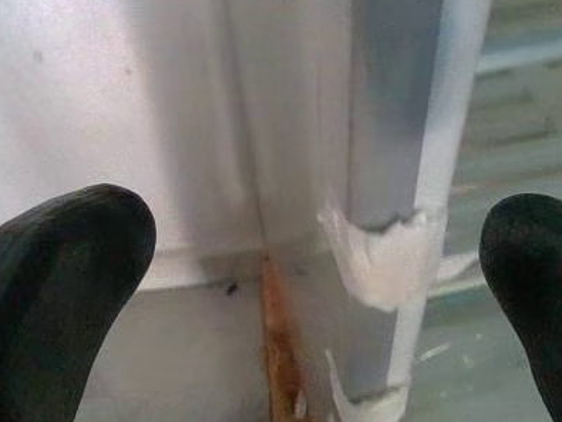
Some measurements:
### Which of the surface at [377, 4] and the surface at [349, 243] is the camera farther from?
surface at [349, 243]

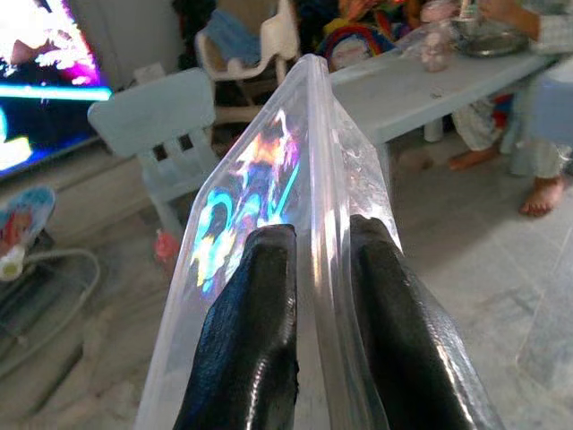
### Which of the surface at [343, 257] and the surface at [20, 261] is the camera farther from?
surface at [20, 261]

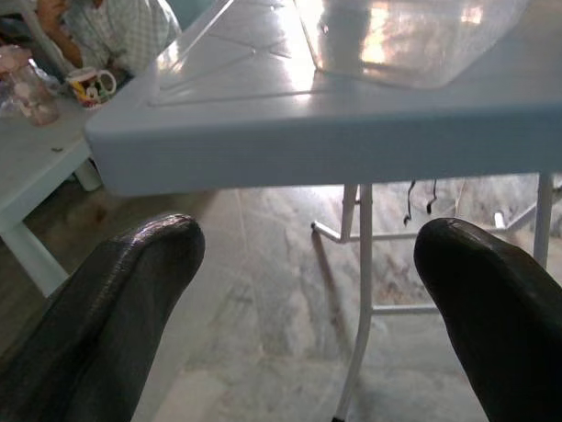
### Which of the surface at [371, 86] and the surface at [395, 316] is the camera farther from?
surface at [395, 316]

